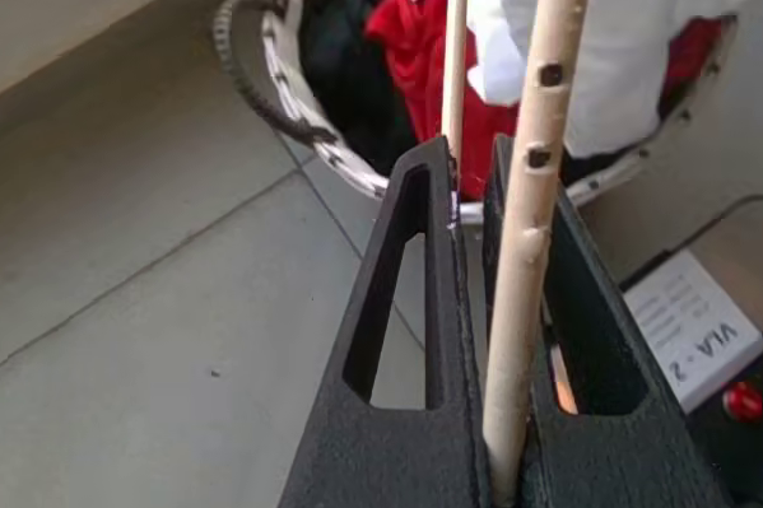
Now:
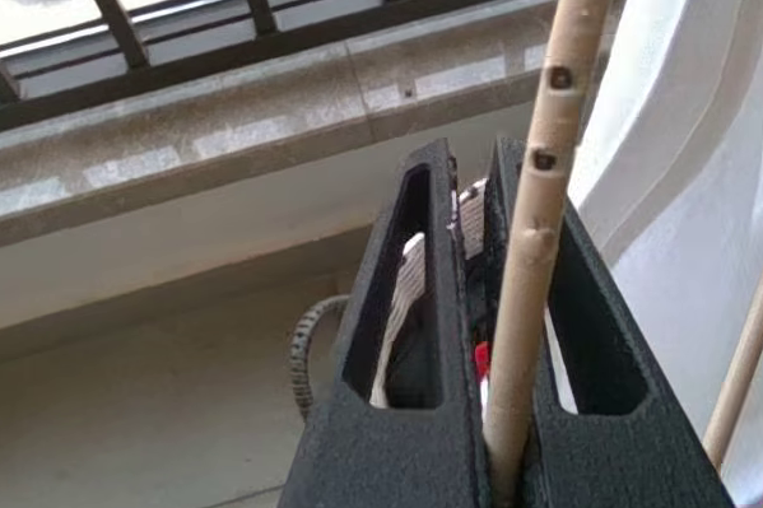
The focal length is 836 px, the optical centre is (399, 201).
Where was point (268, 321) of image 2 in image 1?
[154, 81]
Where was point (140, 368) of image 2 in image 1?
[45, 160]
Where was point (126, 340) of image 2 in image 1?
[20, 139]
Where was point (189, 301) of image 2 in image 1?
[69, 82]
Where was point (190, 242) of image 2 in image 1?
[54, 17]
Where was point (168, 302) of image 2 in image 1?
[50, 88]
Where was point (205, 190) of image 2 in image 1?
out of view
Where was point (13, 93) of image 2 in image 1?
out of view
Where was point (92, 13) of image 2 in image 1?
out of view
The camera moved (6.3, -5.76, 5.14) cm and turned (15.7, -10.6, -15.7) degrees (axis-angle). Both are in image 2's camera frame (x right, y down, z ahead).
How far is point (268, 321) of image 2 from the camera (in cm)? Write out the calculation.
Same point in image 1: (154, 81)
Lens distortion: small
With the camera's turn undone = (154, 81) rotated by (-15.7, 10.6, 15.7) degrees = (324, 271)
Parallax in x = 324 - 268 = 56 px
Pixels from centre = 324 - 399 = -75 px
Depth = (focal length * move right - pixels from centre * move ahead) / parallax = (836 * 6.3 - (-75) * 5.14) / 56 = (5266.8 - (-385.5)) / 56 = 5652.3 / 56 = 100.9 cm
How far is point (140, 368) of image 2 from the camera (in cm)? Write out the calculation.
Same point in image 1: (45, 160)
Lens distortion: small
With the camera's turn undone = (45, 160) rotated by (-15.7, 10.6, 15.7) degrees = (205, 315)
Parallax in x = 205 - 140 = 65 px
Pixels from centre = 205 - 399 = -194 px
Depth = (focal length * move right - pixels from centre * move ahead) / parallax = (836 * 6.3 - (-194) * 5.14) / 65 = (5266.8 - (-997.16)) / 65 = 6263.96 / 65 = 96.4 cm
